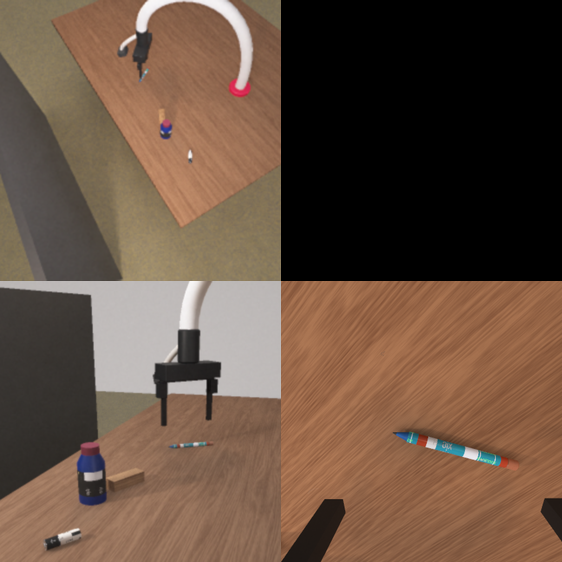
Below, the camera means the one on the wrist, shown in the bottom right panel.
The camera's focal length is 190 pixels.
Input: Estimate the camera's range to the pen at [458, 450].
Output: about 14.8 centimetres
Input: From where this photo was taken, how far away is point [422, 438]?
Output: about 14.7 centimetres
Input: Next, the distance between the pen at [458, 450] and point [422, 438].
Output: about 3.0 centimetres
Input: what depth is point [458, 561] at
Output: about 20.7 centimetres
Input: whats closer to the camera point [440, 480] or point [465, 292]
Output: point [465, 292]
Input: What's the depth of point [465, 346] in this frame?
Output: about 12.9 centimetres
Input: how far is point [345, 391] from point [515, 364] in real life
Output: about 12.6 centimetres
